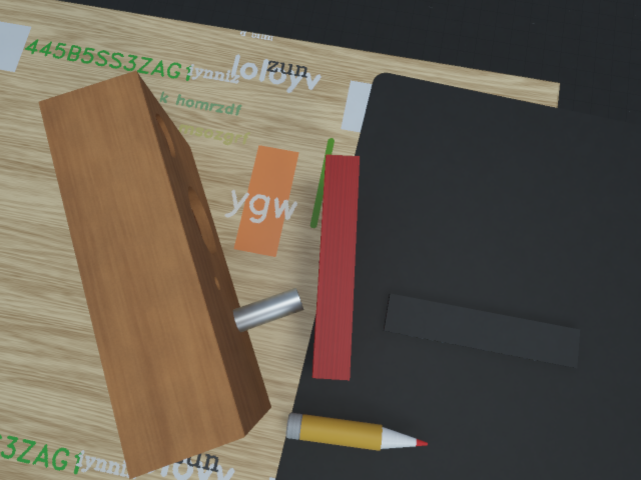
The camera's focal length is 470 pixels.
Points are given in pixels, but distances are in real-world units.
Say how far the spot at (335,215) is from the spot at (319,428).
Approximately 5.9 in
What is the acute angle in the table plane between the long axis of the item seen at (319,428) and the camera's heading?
Approximately 78 deg
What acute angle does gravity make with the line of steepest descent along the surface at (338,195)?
Approximately 90 deg
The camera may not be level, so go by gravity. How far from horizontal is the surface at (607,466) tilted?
Approximately 0 deg
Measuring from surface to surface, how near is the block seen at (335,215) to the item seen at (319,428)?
Approximately 1.2 in
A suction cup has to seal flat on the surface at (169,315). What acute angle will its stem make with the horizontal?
Approximately 90 deg
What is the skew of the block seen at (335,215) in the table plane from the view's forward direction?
Approximately 8 deg
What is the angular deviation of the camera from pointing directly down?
Approximately 12 deg
